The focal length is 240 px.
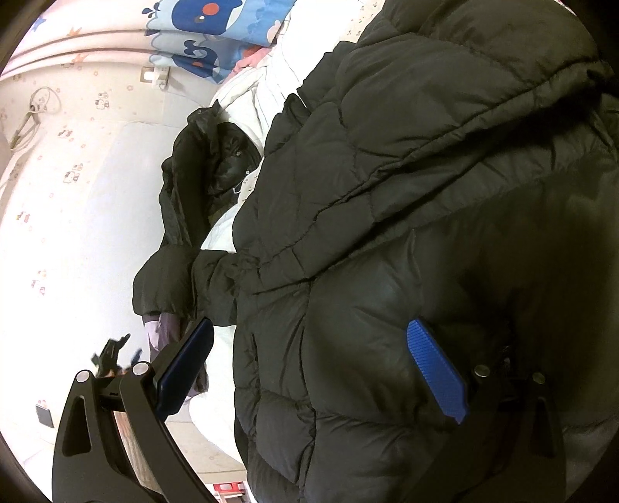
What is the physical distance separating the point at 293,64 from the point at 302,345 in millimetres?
534

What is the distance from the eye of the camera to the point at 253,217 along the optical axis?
14.63 inches

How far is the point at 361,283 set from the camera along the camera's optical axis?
13.9cm

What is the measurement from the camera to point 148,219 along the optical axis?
83.1 cm

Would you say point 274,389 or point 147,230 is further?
point 147,230

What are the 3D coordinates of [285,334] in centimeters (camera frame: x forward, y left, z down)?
(21.7, 2.0, 7.9)

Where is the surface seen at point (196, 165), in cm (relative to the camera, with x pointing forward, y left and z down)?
(54.8, 29.0, -22.7)

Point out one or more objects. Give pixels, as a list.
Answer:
- black puffer jacket (387, 232)

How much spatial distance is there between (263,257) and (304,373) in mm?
176

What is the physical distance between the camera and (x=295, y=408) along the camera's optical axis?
0.18m

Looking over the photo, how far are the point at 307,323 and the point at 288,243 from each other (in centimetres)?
9.0

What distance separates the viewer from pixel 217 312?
393mm

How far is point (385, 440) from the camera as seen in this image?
3.59 inches

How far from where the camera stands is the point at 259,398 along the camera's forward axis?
257mm

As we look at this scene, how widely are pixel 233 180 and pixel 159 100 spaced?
2.562 feet

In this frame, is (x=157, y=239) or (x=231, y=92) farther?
(x=157, y=239)

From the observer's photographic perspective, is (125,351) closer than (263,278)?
No

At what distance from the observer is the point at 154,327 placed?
472 millimetres
